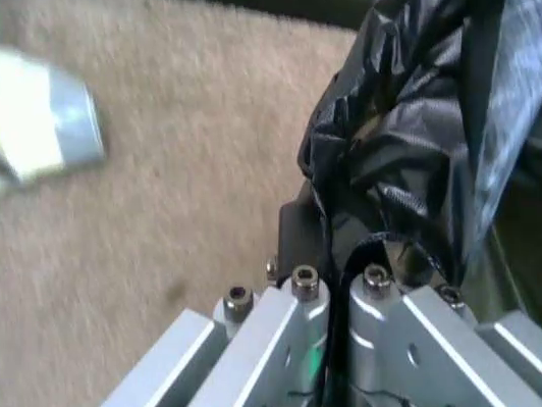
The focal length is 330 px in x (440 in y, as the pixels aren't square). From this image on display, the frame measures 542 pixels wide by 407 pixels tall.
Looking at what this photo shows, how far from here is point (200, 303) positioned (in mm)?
329

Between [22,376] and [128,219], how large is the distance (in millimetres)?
127

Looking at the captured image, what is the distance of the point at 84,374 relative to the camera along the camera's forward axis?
291mm

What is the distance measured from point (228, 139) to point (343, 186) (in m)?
0.297

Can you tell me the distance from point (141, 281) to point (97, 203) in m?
0.079

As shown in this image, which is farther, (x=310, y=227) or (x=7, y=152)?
(x=7, y=152)

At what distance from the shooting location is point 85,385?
288 mm

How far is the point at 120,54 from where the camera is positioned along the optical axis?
0.423 metres

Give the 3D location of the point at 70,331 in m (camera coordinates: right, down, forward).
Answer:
(-0.175, 0.084, 0.300)

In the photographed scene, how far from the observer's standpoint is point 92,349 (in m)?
0.299

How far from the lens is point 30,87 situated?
0.309 metres

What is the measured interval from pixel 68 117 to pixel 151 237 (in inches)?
4.56

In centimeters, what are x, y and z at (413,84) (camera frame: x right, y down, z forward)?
(5.1, -3.2, 11.4)

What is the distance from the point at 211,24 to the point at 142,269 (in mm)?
281

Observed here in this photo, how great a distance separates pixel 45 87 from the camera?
1.031 ft

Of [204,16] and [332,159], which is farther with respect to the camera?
[204,16]

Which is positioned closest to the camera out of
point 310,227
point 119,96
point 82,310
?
point 310,227

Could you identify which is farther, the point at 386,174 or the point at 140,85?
the point at 140,85

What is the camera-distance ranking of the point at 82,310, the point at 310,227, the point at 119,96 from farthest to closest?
the point at 119,96 → the point at 82,310 → the point at 310,227

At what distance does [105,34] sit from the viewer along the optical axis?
429 millimetres

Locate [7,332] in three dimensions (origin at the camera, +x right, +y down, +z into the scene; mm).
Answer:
(-221, 81, 292)

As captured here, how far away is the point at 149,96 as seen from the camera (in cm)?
40.9
